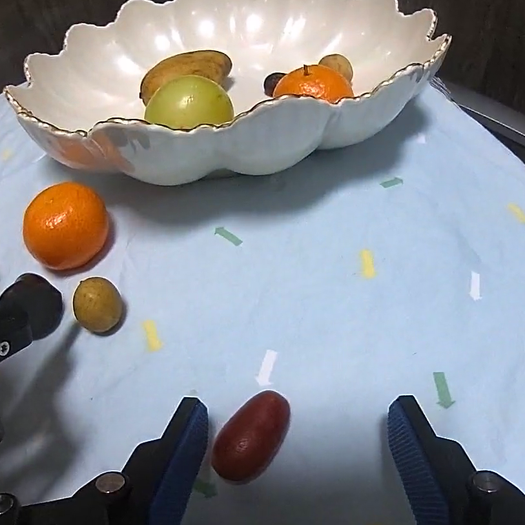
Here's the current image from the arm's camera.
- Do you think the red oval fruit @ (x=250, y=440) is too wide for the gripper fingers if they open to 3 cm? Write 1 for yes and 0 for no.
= 0
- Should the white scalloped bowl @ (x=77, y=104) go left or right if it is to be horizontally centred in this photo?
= right
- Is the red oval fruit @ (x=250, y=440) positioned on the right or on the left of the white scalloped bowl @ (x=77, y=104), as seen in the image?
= right
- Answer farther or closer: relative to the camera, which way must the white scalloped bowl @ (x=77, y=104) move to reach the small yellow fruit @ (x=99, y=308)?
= closer
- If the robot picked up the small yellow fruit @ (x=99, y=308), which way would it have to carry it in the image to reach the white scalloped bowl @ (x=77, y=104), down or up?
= up
